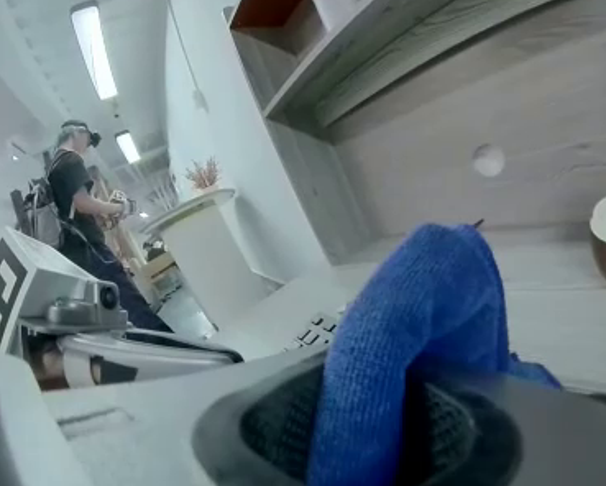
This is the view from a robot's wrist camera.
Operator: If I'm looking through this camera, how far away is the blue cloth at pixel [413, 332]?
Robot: 3.0 inches.
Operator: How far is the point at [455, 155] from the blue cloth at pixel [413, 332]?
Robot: 14.0 inches.
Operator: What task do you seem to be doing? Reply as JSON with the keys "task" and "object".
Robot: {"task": "holding or moving a cloth near a shelf unit", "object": "blue cloth"}
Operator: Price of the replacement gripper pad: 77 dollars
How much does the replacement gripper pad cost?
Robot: 77 dollars
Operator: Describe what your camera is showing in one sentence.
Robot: A tilted view shows a blue cloth at the gripper in front of a wooden shelf unit, with a person wearing a headset and a backpack standing in a bright room on the left.
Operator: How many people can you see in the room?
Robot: There is one person in view.
